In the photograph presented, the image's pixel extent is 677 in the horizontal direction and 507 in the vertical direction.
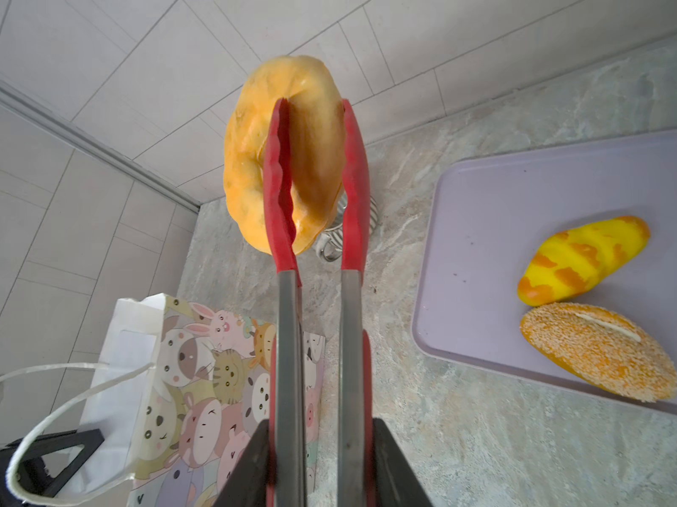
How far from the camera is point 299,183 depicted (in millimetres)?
130

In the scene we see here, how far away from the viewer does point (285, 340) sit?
80 mm

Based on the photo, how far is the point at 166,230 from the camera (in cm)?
80.8

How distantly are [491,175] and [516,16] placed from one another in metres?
0.18

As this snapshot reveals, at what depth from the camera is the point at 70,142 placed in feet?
2.09

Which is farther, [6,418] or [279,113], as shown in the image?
[6,418]

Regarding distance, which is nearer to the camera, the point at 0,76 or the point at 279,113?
the point at 279,113

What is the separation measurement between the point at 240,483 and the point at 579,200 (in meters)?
0.44

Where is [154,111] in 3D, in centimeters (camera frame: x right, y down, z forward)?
(-38.0, -27.1, 58.0)

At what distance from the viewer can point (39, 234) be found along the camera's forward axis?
0.58m

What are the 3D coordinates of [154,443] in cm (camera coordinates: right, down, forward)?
(-14.9, 14.3, 21.1)

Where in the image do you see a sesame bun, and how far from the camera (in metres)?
[597,351], 0.259 metres

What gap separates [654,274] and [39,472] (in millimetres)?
643

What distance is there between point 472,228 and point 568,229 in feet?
0.33

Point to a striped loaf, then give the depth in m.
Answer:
(580, 259), 0.303 m

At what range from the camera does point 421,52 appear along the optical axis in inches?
17.34

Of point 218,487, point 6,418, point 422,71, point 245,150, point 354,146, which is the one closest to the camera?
point 354,146

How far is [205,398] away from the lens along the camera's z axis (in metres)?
0.26

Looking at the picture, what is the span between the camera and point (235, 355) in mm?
299
